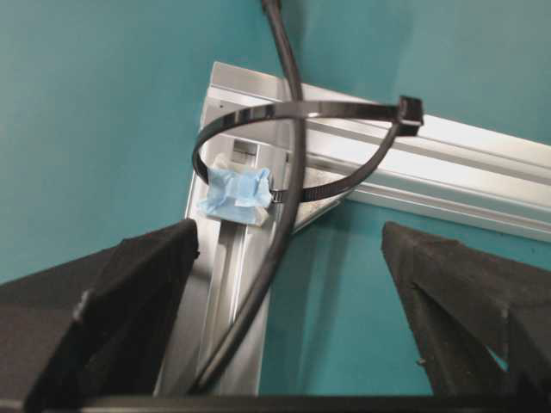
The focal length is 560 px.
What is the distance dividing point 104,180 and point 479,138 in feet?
0.45

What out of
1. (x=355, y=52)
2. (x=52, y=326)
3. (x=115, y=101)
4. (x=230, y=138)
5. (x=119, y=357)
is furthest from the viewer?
(x=355, y=52)

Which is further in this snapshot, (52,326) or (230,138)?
(230,138)

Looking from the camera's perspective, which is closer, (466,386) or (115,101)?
(466,386)

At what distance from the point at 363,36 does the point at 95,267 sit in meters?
0.19

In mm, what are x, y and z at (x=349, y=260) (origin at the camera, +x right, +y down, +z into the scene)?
(29, 17, 210)

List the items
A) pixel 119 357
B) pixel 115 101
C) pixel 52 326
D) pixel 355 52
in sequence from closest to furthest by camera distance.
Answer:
pixel 52 326, pixel 119 357, pixel 115 101, pixel 355 52

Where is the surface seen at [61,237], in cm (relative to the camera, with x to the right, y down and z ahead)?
(-7.0, 0.8, 18.5)

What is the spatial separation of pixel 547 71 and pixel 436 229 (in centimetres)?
11.3

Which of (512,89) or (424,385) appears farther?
(512,89)

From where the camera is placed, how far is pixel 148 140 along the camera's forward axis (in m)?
0.20

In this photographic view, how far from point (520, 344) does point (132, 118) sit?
0.538 feet

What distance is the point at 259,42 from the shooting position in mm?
233

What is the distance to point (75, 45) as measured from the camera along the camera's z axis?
0.21 meters

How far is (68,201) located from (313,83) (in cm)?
10.9

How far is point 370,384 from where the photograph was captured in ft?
0.64

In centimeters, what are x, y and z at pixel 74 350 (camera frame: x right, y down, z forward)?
(-2.7, 1.9, 7.6)

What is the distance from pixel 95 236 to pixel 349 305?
9.3 cm

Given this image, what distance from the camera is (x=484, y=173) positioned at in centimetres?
20.4

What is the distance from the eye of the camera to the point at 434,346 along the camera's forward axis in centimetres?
12.3

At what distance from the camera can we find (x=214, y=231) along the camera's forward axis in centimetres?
16.9

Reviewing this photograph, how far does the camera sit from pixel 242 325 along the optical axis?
162mm

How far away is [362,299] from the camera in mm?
206
